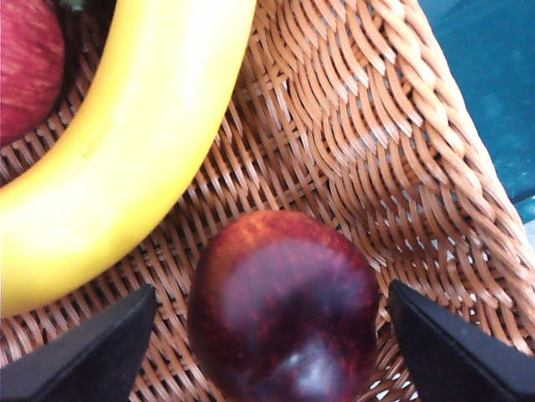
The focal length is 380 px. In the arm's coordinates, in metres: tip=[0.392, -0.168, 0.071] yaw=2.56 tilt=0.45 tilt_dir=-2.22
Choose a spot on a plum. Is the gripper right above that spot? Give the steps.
Plum: at (285, 306)
Where the gripper would land: (276, 292)
Gap right in the picture ≈ 0.001 m
Gap up in the picture ≈ 0.001 m
Picture right, in the arm's axes = (cos(yaw), sin(yaw)) = (cos(2.56), sin(2.56)) = (-0.836, 0.549)
Picture up, in the arm's axes = (-sin(yaw), cos(yaw)) = (-0.549, -0.836)
Move = gap right × picture right + gap up × picture up = 0.001 × (-0.836, 0.549) + 0.001 × (-0.549, -0.836) = (-0.001, 0.000) m
New position = tip + move = (0.392, -0.168) + (-0.001, 0.000) = (0.391, -0.168) m
Distance to move = √((-0.001)² + 0.000²) = 0.001 m
Lined up (within 0.02 m)? 0.001 < 0.02, so yes
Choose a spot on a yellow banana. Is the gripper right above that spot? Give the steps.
Yellow banana: at (124, 141)
Where the gripper would land: (276, 292)
Gap right in the picture ≈ -0.045 m
Gap up in the picture ≈ 0.046 m
Picture right, in the arm's axes = (cos(yaw), sin(yaw)) = (cos(2.56), sin(2.56)) = (-0.836, 0.549)
Picture up, in the arm's axes = (-sin(yaw), cos(yaw)) = (-0.549, -0.836)
Move = gap right × picture right + gap up × picture up = -0.045 × (-0.836, 0.549) + 0.046 × (-0.549, -0.836) = (0.012, -0.063) m
New position = tip + move = (0.392, -0.168) + (0.012, -0.063) = (0.404, -0.231) m
Distance to move = √(0.012² + (-0.063)²) = 0.064 m
Lined up (within 0.02 m)? 0.064 ≥ 0.02, so no
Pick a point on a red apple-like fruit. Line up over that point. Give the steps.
Red apple-like fruit: at (26, 68)
Where the gripper would land: (276, 292)
Gap right in the picture ≈ -0.074 m
Gap up in the picture ≈ 0.067 m
Picture right, in the arm's axes = (cos(yaw), sin(yaw)) = (cos(2.56), sin(2.56)) = (-0.836, 0.549)
Picture up, in the arm's axes = (-sin(yaw), cos(yaw)) = (-0.549, -0.836)
Move = gap right × picture right + gap up × picture up = -0.074 × (-0.836, 0.549) + 0.067 × (-0.549, -0.836) = (0.025, -0.097) m
New position = tip + move = (0.392, -0.168) + (0.025, -0.097) = (0.417, -0.265) m
Distance to move = √(0.025² + (-0.097)²) = 0.100 m
Lined up before moving (within 0.02 m)? 0.100 ≥ 0.02, so no
